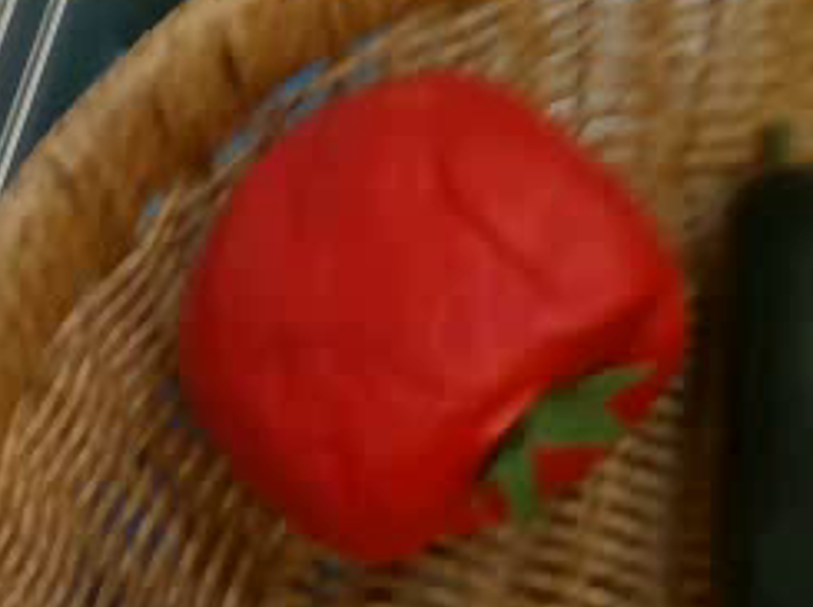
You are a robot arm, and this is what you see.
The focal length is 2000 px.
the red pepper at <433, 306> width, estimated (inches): 2.8
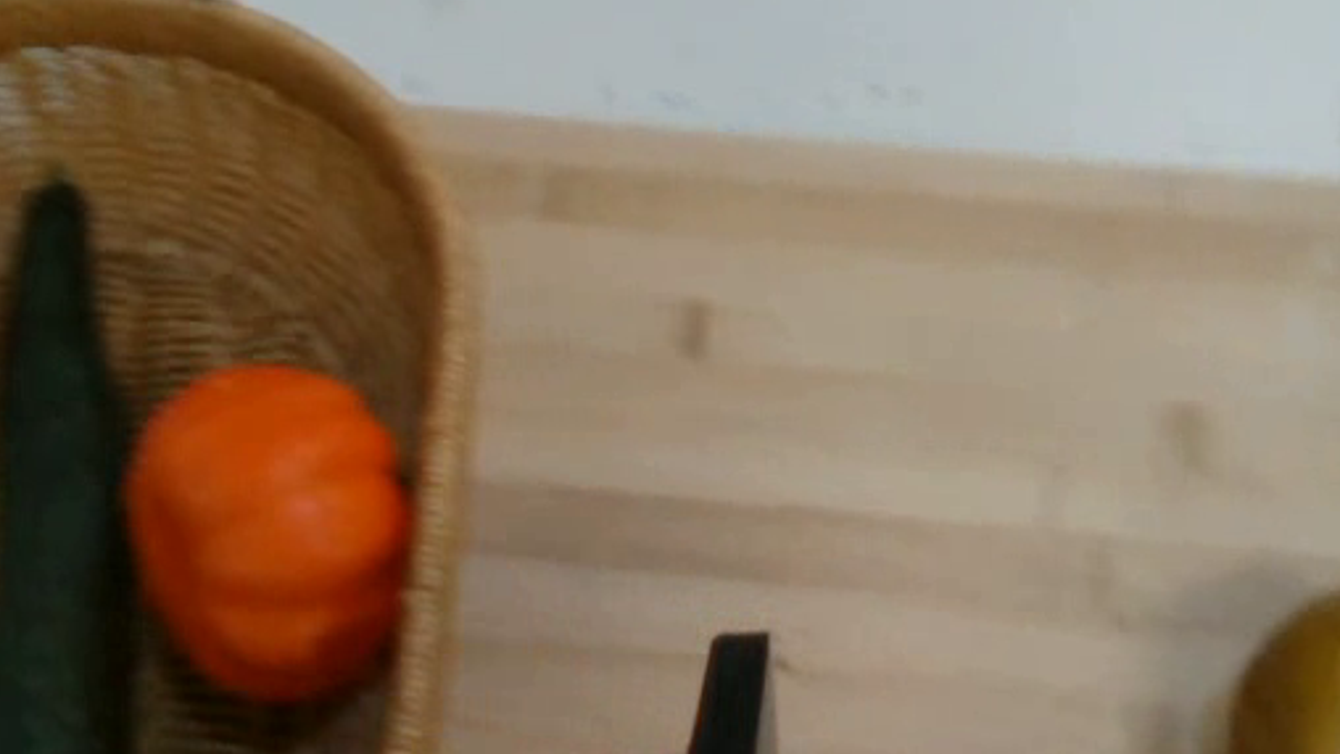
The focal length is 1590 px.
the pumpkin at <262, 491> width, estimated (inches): 2.7
